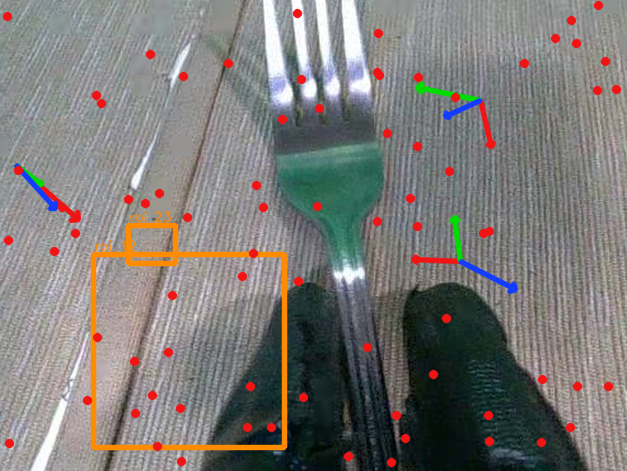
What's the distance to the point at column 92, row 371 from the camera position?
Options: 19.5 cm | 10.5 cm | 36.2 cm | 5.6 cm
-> 10.5 cm
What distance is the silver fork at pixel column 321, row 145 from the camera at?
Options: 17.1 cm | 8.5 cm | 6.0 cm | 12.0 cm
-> 12.0 cm
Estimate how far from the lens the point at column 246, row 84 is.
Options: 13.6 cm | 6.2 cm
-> 13.6 cm
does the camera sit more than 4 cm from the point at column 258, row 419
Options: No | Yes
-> Yes
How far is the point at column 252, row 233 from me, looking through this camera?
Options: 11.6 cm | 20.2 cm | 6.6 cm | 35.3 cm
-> 11.6 cm
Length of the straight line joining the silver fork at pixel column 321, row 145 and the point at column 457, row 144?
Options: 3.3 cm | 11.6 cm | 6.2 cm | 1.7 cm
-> 3.3 cm
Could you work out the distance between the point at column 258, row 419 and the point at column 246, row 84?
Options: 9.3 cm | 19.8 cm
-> 9.3 cm
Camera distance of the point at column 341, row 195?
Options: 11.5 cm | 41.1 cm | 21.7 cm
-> 11.5 cm
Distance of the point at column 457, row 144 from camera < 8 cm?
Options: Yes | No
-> No
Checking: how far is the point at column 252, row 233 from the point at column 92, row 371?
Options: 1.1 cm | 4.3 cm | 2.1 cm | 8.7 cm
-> 4.3 cm
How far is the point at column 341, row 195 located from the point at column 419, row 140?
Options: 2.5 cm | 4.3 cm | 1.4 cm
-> 2.5 cm
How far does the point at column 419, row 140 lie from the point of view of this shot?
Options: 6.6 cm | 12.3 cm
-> 12.3 cm
